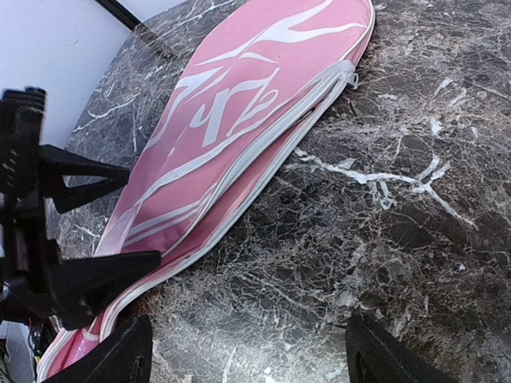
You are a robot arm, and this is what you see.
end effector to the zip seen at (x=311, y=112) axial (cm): 15.3
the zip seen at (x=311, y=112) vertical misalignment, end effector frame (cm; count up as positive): 5.5
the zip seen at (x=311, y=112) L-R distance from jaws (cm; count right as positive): 5.0
